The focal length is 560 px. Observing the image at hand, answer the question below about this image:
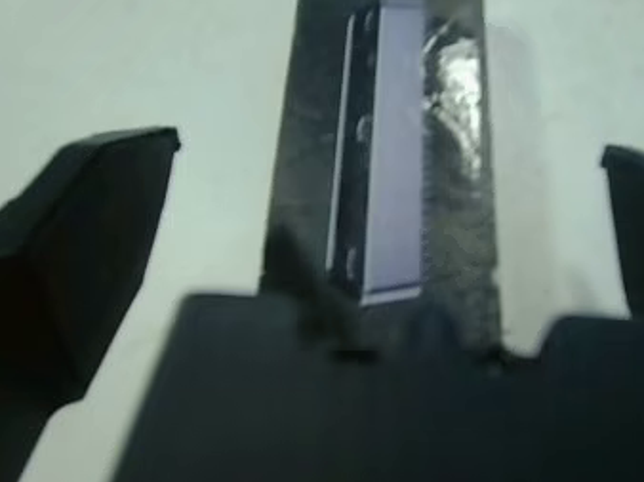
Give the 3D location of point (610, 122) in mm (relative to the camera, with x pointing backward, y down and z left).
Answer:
(-145, -32, -79)

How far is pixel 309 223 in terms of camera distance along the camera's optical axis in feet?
0.411

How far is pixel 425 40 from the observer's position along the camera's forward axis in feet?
0.451

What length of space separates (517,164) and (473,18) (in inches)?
1.60

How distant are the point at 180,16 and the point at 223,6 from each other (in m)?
0.016

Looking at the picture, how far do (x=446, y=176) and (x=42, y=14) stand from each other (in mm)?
178

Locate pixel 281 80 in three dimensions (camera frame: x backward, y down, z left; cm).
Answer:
(-17.9, -5.1, 1.3)

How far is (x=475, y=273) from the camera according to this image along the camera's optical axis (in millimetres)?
112

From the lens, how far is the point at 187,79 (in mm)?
188

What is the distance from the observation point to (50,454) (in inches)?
6.00

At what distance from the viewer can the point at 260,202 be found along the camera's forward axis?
16.4cm

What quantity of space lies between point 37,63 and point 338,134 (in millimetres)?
134

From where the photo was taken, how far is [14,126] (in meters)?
0.199

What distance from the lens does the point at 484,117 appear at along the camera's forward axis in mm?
126

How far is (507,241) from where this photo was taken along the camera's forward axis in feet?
0.461

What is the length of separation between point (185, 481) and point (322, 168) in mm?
91

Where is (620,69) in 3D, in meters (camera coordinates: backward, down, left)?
(-0.150, -0.049, -0.085)
